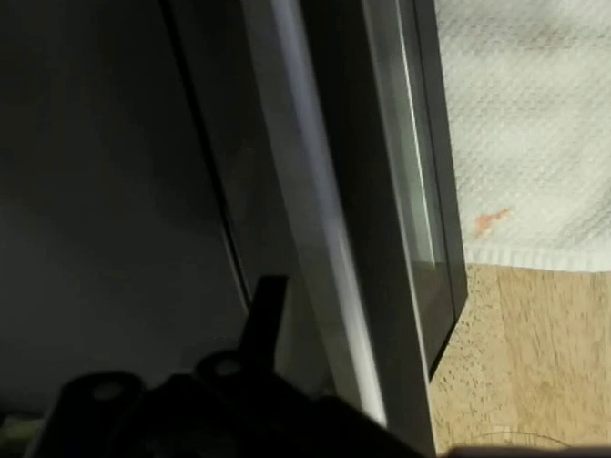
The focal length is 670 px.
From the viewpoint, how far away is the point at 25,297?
7.92 inches

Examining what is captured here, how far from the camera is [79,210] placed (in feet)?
0.583

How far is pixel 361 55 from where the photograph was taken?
0.144m

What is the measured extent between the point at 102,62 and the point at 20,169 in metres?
0.042

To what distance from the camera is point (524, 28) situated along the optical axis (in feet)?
1.002

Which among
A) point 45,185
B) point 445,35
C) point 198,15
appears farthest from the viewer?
point 445,35

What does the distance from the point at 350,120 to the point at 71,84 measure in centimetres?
6.7

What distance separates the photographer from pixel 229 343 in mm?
183

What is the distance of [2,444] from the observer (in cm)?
22.9

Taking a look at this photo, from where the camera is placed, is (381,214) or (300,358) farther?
(300,358)

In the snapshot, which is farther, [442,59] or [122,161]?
[442,59]

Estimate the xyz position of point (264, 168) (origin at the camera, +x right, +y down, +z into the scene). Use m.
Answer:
(-0.010, -0.015, 0.166)

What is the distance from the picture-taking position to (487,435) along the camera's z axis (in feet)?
1.424

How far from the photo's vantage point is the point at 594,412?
1.309ft

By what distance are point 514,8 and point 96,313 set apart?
0.229m

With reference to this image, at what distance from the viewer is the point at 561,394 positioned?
401mm

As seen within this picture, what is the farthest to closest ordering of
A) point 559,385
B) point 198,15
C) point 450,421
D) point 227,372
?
point 450,421, point 559,385, point 198,15, point 227,372

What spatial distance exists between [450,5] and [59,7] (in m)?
0.212

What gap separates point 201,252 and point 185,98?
41 millimetres

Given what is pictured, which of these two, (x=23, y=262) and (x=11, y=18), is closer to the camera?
(x=11, y=18)

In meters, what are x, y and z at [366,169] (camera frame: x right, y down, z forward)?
(0.014, -0.014, 0.154)

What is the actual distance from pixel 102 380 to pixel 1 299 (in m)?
0.111

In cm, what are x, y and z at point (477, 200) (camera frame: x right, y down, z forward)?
(9.3, -1.5, 35.4)
